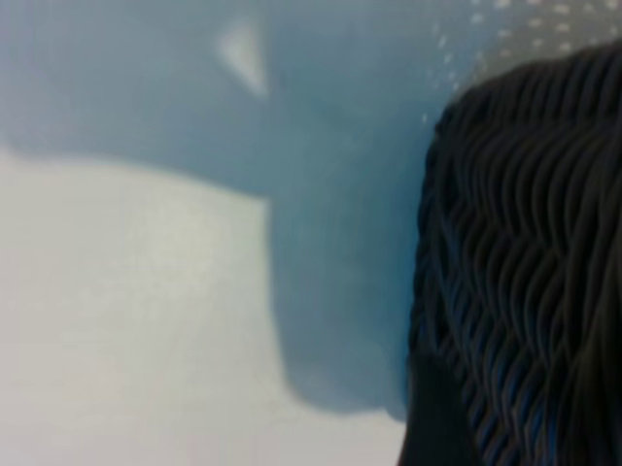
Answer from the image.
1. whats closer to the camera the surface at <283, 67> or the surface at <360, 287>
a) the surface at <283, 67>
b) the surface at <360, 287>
a
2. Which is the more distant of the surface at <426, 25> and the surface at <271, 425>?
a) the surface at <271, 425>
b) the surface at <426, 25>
a
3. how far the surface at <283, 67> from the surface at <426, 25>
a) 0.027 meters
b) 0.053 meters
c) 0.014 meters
a
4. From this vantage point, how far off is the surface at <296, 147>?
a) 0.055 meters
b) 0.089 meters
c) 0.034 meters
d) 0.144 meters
b
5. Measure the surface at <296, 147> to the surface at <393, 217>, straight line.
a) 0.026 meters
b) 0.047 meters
a
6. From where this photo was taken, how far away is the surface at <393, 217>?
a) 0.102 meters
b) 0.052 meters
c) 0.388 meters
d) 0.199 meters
a
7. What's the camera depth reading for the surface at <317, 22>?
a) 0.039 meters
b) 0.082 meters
b
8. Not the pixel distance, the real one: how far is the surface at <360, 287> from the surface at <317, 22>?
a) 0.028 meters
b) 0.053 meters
b
